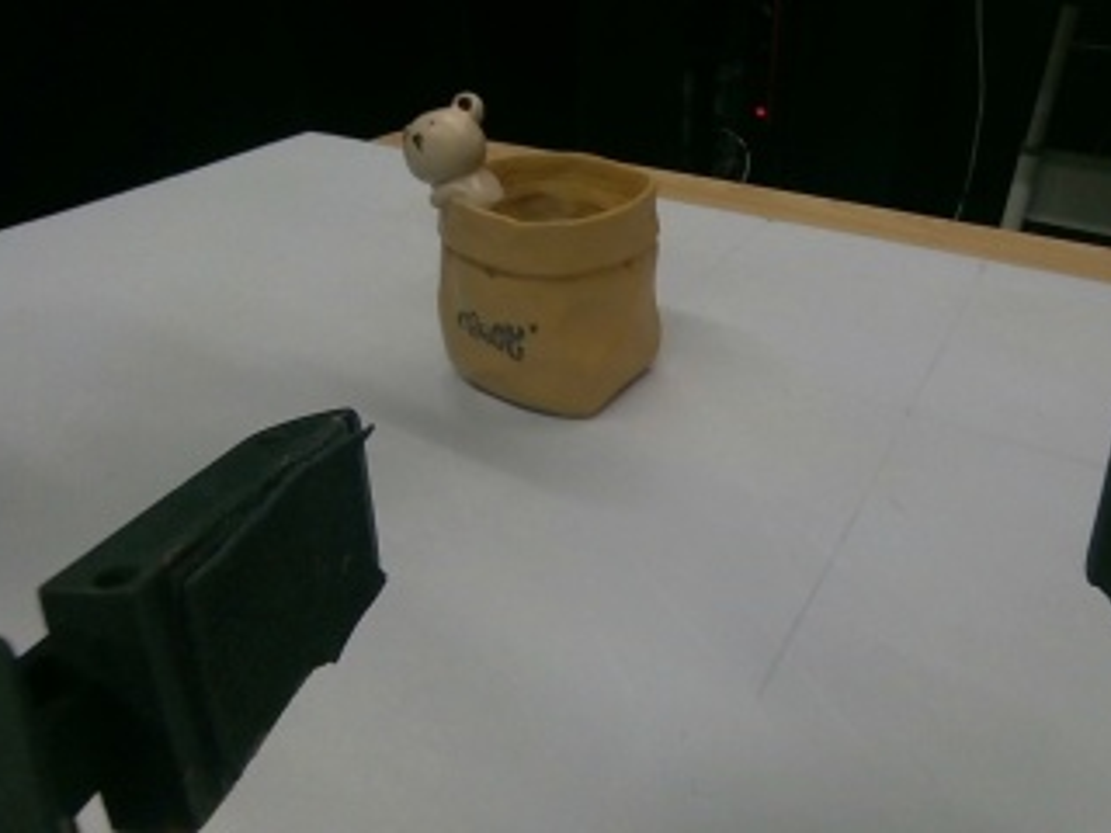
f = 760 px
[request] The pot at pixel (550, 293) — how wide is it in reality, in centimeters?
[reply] 7.8 centimeters
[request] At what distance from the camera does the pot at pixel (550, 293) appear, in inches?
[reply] 9.8 inches
